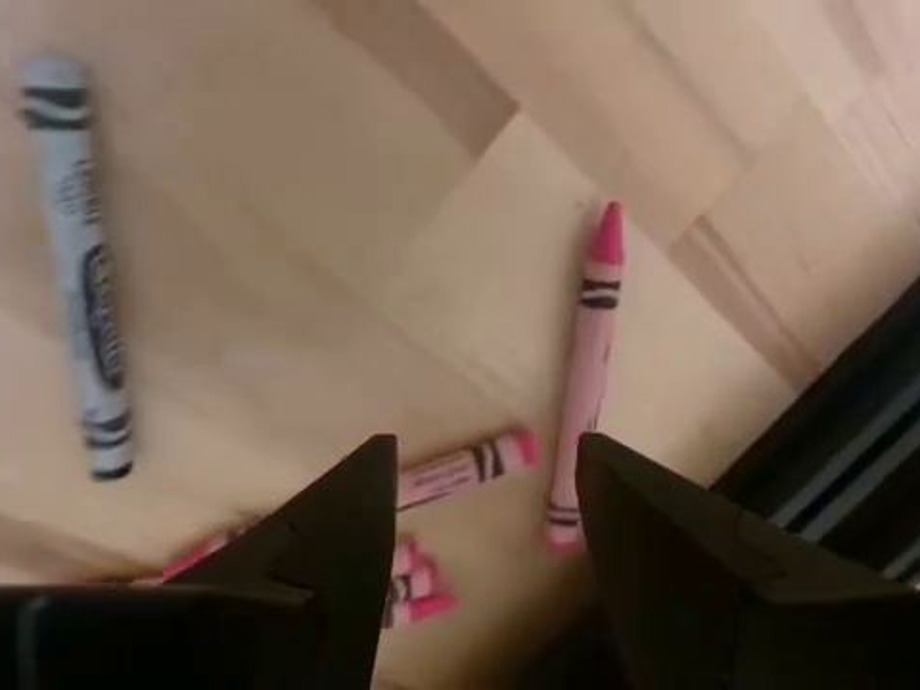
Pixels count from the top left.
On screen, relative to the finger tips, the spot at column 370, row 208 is higher.
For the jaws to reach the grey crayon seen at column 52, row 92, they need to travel 0.07 m to the left, 0.06 m up and 0.02 m forward.
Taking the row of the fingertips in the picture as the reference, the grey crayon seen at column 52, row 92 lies above it.
